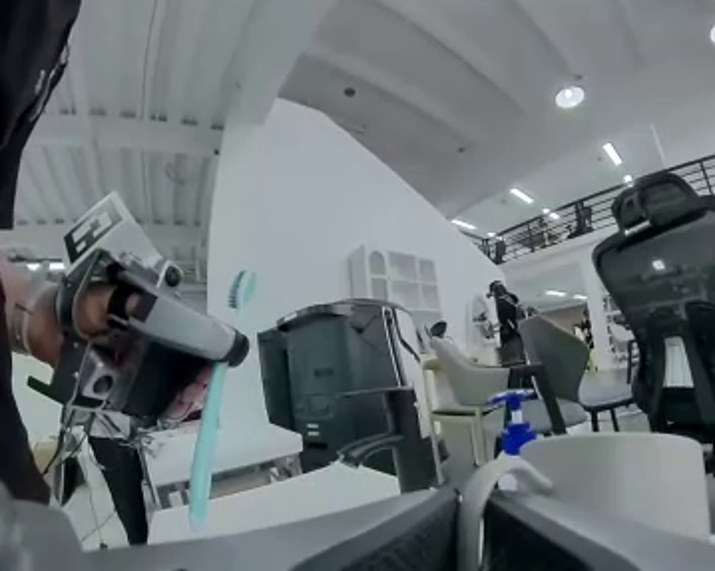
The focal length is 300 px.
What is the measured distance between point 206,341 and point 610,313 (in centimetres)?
592.6

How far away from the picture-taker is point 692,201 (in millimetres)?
468

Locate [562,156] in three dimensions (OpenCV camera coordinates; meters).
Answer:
(3.717, -2.753, 4.863)

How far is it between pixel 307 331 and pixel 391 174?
2838mm

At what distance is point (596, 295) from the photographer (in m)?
4.32

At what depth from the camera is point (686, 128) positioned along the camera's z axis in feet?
9.98

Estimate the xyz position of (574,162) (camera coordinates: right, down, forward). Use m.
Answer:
(4.144, -2.787, 5.009)

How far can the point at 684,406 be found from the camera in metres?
0.46

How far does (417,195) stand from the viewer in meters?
3.97

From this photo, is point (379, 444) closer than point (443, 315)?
Yes

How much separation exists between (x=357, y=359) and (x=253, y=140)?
1.62 meters

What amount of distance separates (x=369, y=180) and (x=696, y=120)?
5692mm

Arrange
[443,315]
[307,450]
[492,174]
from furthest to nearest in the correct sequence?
[492,174] > [443,315] > [307,450]

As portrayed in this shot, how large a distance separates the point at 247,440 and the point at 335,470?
55.2cm

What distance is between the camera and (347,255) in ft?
10.39

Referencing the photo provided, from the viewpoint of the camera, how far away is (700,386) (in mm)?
421

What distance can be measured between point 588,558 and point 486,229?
7.73 metres

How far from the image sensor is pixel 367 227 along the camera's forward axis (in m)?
3.41

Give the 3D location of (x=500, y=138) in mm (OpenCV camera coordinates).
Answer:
(2798, -3299, 5805)

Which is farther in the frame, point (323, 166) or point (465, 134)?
point (465, 134)

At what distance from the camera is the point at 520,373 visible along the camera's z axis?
0.76 metres

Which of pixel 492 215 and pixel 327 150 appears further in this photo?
pixel 492 215

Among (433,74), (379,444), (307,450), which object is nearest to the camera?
(379,444)
